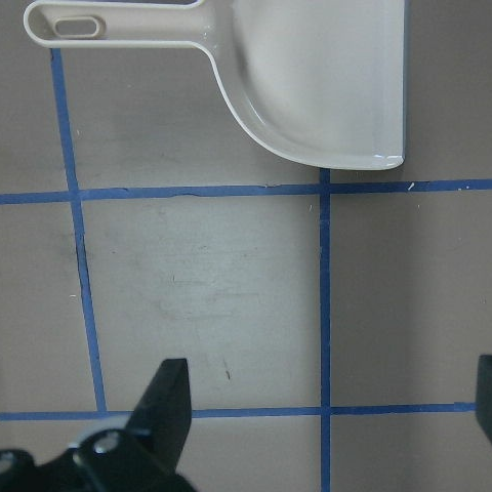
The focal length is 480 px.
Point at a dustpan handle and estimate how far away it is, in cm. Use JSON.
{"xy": [56, 23], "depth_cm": 34.3}
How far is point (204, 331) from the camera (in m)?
0.489
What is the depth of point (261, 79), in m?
0.429
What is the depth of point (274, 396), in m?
0.507
